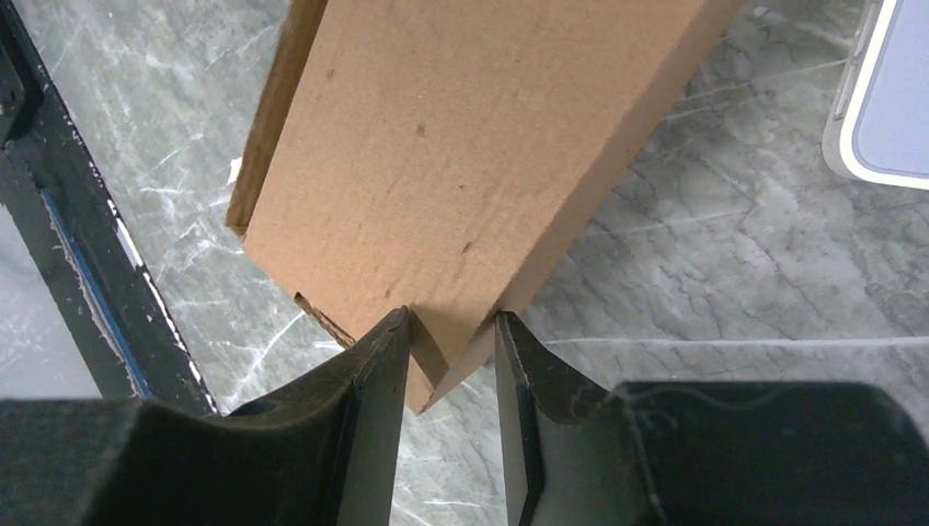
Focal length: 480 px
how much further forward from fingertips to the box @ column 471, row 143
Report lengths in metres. 0.023m
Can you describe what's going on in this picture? Two black gripper fingers are positioned around the corner of a plain brown box on a grey, marble-patterned surface. A white-edged object with a pale bluish face sits at the right, and a worn black-edged item with a blue strip lies at the left.
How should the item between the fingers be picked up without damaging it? Grip it gently but firmly, so that its sides and corner don't get crushed.
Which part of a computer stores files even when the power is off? The hard drive or SSD
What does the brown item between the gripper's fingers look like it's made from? Cardboard
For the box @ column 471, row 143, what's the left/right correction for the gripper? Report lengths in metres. right: 0.005m
